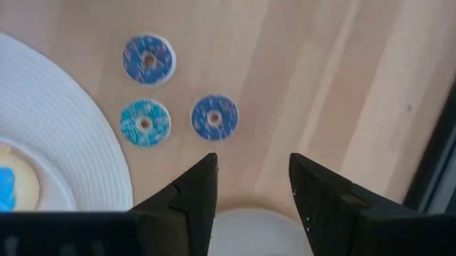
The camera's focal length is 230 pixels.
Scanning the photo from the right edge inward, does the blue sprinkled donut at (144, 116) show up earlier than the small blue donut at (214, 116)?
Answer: no
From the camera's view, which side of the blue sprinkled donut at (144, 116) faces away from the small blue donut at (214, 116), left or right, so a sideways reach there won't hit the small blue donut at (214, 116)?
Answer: left
